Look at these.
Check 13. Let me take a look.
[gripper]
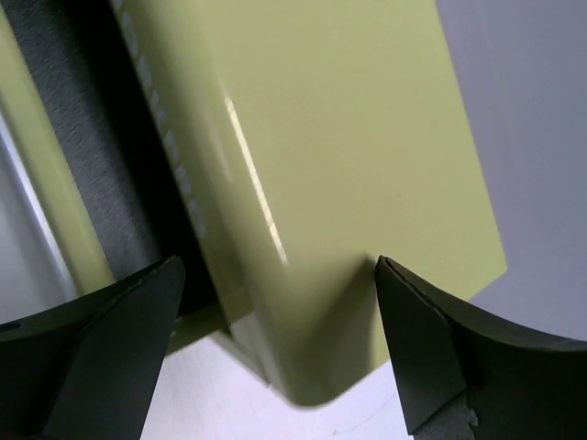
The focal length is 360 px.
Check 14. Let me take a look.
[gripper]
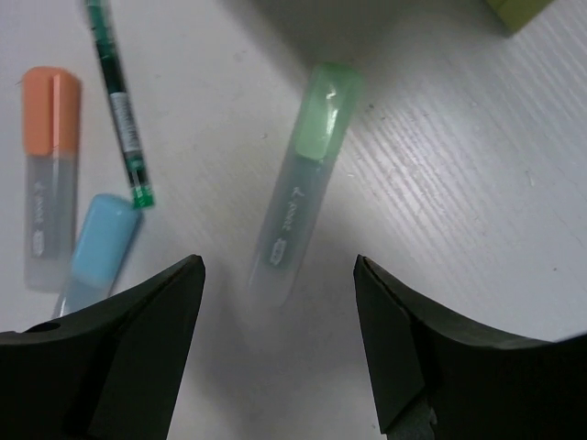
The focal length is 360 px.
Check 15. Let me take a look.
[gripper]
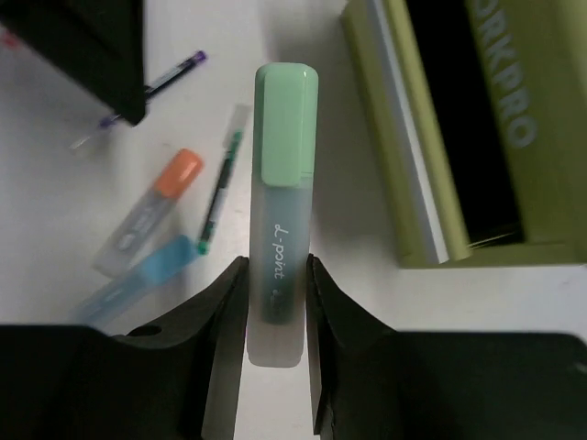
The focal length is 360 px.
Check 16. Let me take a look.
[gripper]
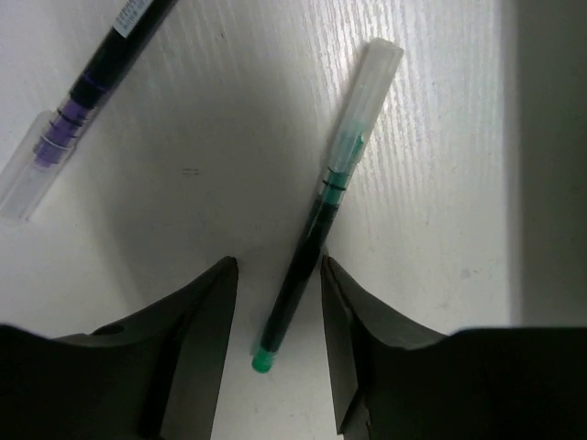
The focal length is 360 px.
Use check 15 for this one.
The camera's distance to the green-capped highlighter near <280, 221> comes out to 13.2cm.
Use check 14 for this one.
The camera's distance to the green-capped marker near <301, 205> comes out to 17.0cm.
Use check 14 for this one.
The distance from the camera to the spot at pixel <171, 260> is 19.4cm.
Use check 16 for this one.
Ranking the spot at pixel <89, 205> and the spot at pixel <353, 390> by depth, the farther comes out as the spot at pixel <89, 205>.
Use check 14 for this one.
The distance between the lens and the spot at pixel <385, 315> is 10.4cm.
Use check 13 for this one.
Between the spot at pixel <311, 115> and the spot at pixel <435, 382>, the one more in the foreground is the spot at pixel <435, 382>.
